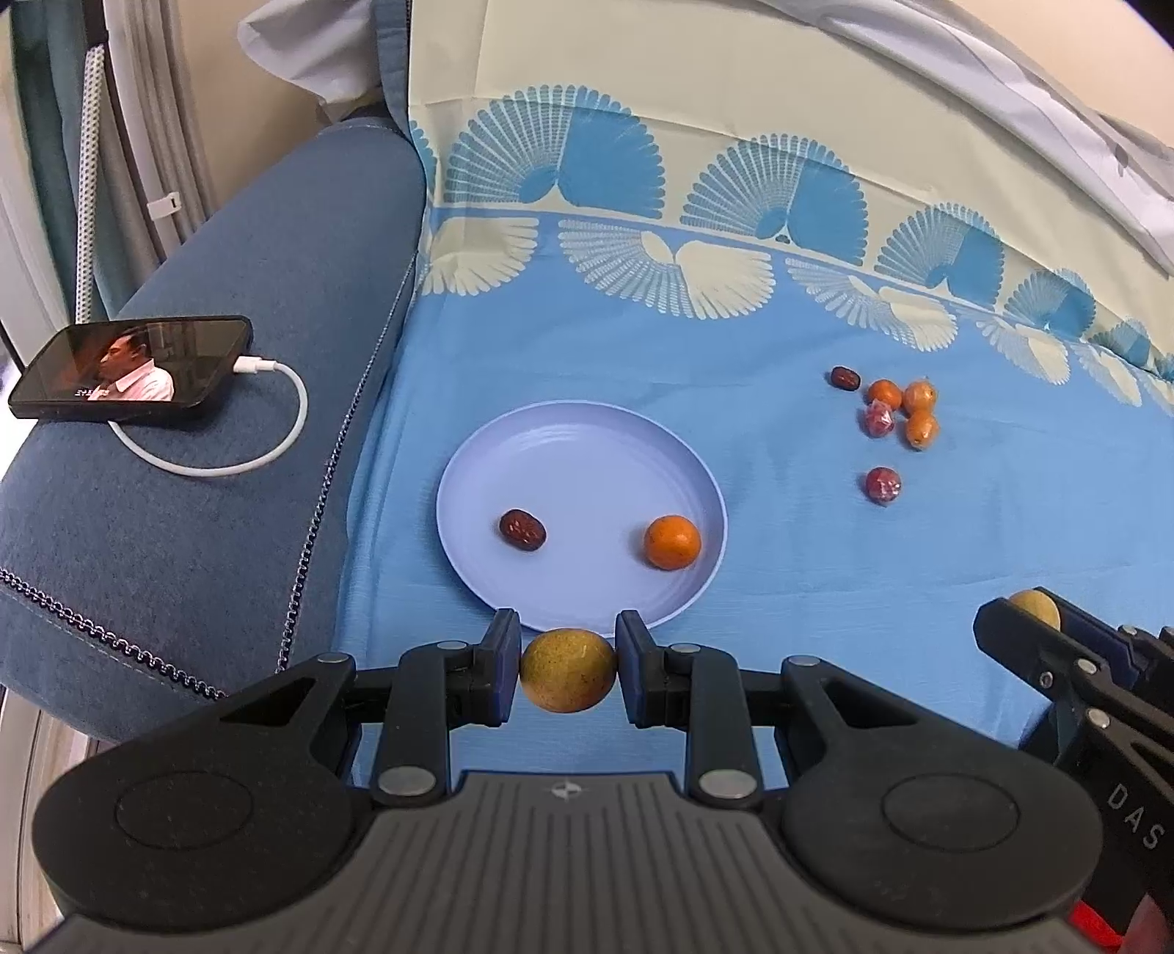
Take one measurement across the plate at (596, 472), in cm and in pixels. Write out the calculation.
Physical span ≈ 20.0 cm
Edge pixels: (436, 507), (726, 527)
Span in the image = √((726 - 436)² + (527 - 507)²) = 291 px
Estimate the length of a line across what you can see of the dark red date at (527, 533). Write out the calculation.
Physical span ≈ 3.3 cm
Edge pixels: (502, 516), (542, 544)
Span in the image = √((542 - 502)² + (544 - 516)²) = 49 px
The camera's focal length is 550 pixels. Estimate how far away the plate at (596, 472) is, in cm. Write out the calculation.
Distance from the camera = focal length · physical span / span in the image = 550 · 20.0 / 291 = 37.8 cm
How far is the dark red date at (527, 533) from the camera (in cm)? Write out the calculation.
Distance from the camera = focal length · physical span / span in the image = 550 · 3.3 / 49 = 37.0 cm
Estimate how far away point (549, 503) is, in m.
0.394
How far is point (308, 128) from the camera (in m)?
0.681
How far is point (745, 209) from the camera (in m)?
0.614
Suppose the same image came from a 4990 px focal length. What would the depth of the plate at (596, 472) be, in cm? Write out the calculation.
Distance from the camera = focal length · physical span / span in the image = 4990 · 20.0 / 291 = 343.0 cm
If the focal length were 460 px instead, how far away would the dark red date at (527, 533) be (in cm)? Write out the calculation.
Distance from the camera = focal length · physical span / span in the image = 460 · 3.3 / 49 = 31.0 cm
